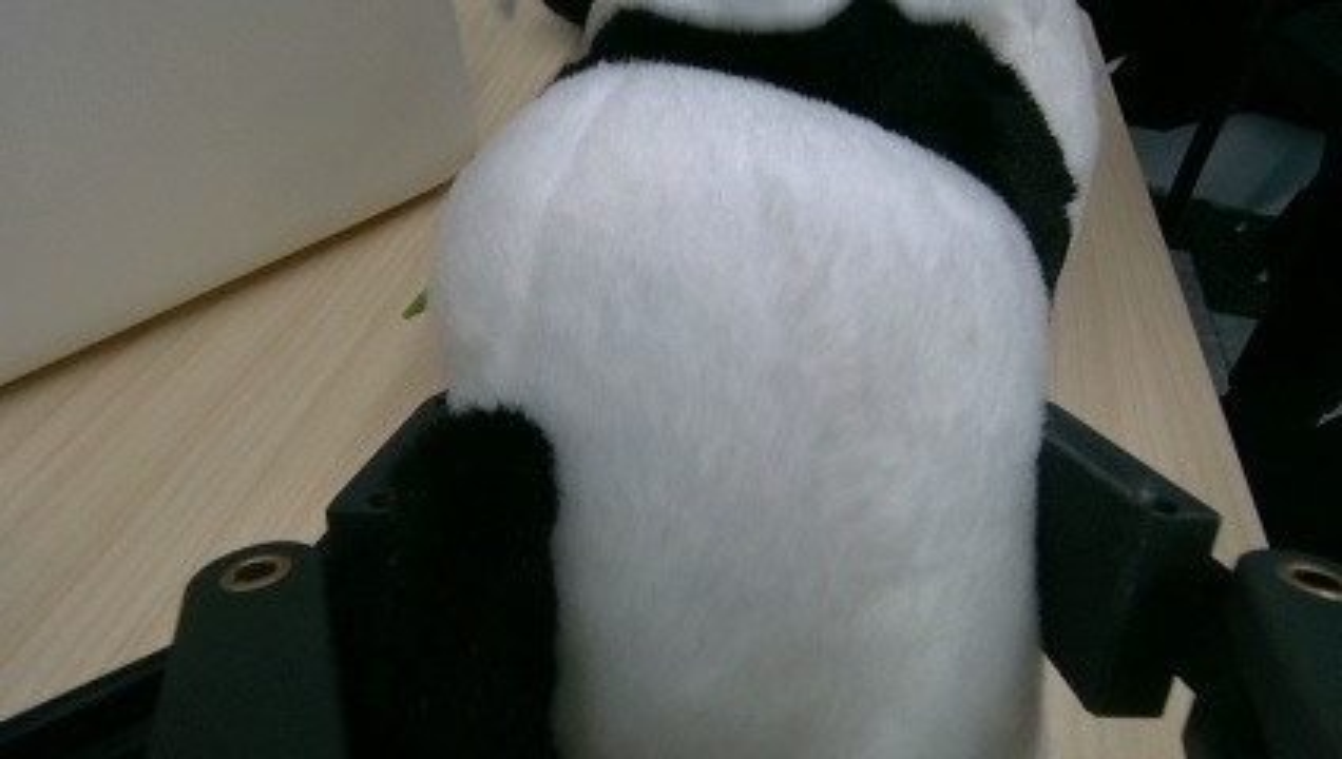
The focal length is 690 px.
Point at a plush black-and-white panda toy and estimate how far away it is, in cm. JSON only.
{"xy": [761, 219], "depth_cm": 6.9}
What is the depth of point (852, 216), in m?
0.070
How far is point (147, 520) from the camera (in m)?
0.196
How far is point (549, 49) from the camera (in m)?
0.383
